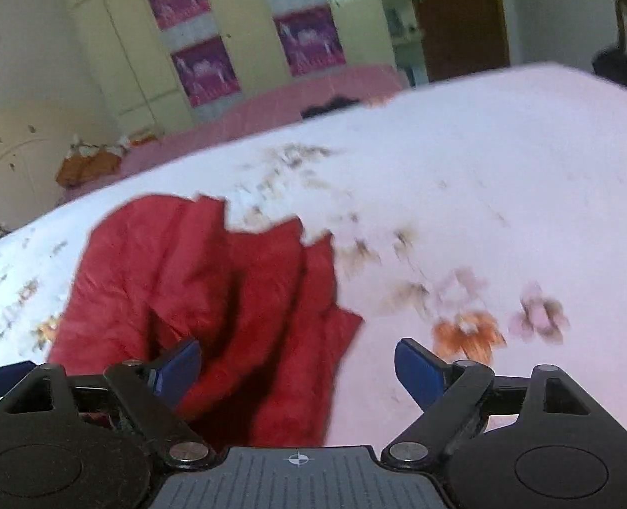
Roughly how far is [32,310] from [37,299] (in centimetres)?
3.2

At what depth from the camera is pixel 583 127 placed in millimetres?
458

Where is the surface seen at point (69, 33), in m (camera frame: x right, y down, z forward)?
(-1.632, -1.510, 1.797)

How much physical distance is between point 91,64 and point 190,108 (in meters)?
0.833

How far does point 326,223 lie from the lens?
0.448 meters

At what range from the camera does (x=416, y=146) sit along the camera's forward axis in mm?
537

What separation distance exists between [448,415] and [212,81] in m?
2.595

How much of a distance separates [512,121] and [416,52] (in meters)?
2.425

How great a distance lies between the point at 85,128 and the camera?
195.2cm

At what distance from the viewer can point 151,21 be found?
6.397 ft

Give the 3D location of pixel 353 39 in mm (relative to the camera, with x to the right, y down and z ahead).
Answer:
(271, -1400, 2138)

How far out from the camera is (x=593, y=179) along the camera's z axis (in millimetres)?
365

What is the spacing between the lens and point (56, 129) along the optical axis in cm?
167.2

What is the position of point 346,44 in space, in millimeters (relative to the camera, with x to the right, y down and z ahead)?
(225, -1369, 2157)

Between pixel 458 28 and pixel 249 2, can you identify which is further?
pixel 458 28

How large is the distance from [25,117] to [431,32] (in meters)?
2.817

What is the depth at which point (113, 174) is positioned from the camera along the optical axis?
1.755 metres

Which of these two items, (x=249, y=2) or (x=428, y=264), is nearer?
(x=428, y=264)

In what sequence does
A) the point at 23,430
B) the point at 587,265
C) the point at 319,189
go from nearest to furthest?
the point at 23,430
the point at 587,265
the point at 319,189

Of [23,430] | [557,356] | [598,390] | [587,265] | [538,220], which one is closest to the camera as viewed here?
[23,430]

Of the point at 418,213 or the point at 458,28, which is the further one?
the point at 458,28

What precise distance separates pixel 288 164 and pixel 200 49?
2.053 metres

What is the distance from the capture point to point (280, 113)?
5.354 feet
